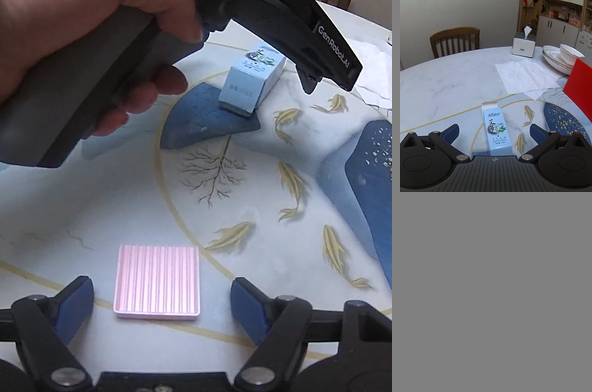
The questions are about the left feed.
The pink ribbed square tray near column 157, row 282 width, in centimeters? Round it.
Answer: Looks like 4 centimeters.
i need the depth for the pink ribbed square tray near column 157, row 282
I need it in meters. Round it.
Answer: Somewhere near 0.16 meters.
